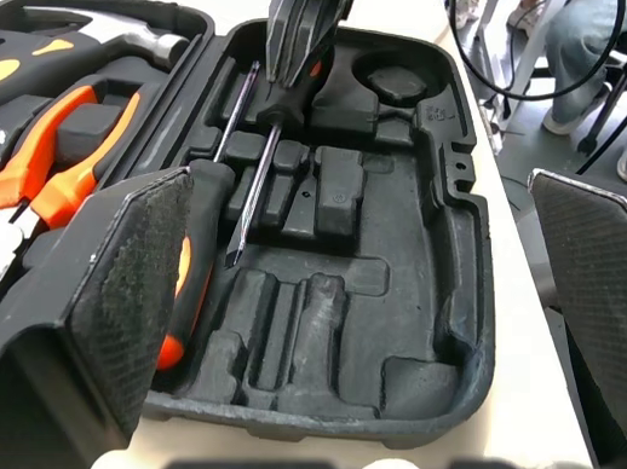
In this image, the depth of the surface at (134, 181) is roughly 82mm.
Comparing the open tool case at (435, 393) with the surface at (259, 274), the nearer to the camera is the open tool case at (435, 393).
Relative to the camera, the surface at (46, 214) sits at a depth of 194mm.
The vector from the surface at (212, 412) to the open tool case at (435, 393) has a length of 71mm.
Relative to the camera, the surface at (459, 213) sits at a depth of 200mm.
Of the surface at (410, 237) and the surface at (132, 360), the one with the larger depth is the surface at (410, 237).
